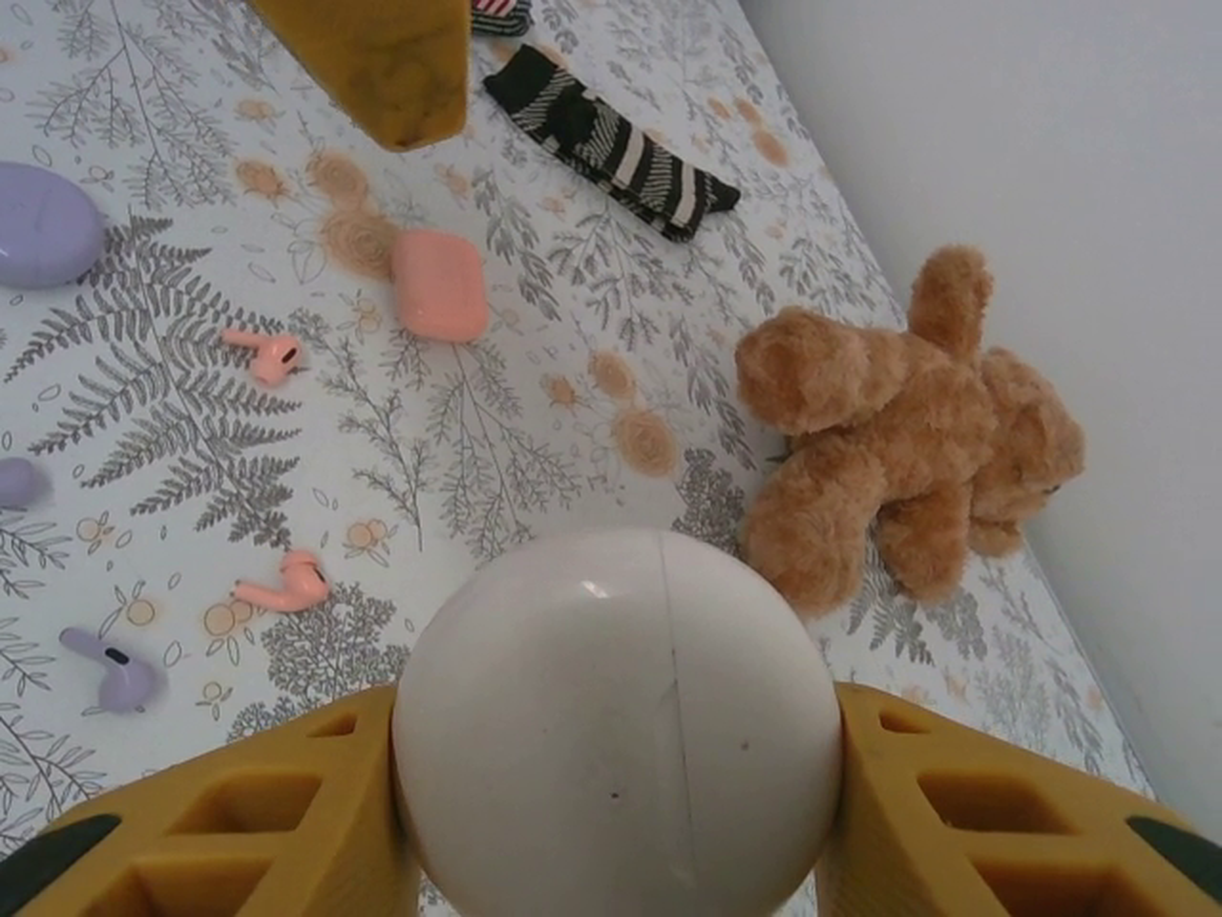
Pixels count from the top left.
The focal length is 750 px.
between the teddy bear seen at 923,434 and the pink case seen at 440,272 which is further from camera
The teddy bear
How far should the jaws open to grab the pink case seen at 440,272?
1.7 in
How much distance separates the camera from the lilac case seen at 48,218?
10.9 in
